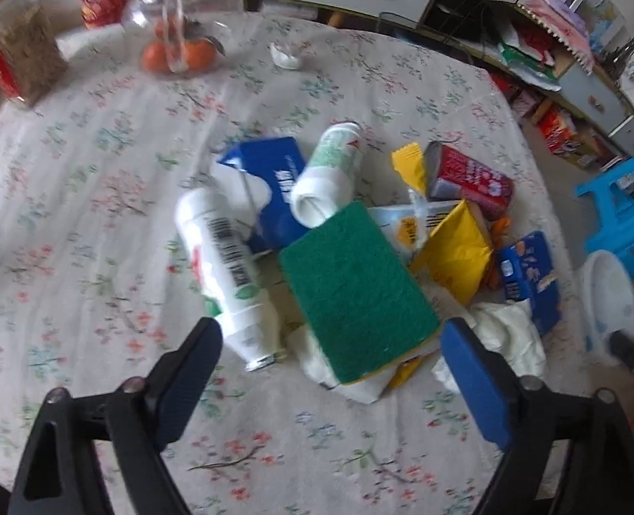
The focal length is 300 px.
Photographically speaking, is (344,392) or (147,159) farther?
(147,159)

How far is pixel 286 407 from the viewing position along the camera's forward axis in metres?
0.183

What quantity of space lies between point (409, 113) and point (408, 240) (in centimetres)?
18.0

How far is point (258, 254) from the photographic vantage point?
0.202 meters

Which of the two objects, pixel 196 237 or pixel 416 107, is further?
pixel 416 107

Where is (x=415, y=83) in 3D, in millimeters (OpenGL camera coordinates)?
(123, 219, -323)

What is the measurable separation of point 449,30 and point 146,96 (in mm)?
814

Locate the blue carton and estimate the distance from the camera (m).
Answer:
(273, 187), 0.213 m

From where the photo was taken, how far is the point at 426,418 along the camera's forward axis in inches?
7.65

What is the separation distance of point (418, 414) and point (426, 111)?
1.021ft

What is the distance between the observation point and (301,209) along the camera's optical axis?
189mm

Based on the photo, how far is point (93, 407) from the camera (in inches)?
2.42

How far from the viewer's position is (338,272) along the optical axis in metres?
0.159

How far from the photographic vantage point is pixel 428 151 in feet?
0.814

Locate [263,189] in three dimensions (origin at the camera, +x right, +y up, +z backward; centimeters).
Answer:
(-3.8, 4.9, -21.2)

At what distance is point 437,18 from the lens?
0.586 meters

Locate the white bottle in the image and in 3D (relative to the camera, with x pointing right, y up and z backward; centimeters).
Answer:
(229, 271), at (-5.0, -0.8, -16.8)

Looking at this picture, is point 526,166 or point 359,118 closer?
point 359,118

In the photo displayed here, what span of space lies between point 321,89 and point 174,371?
0.299 meters
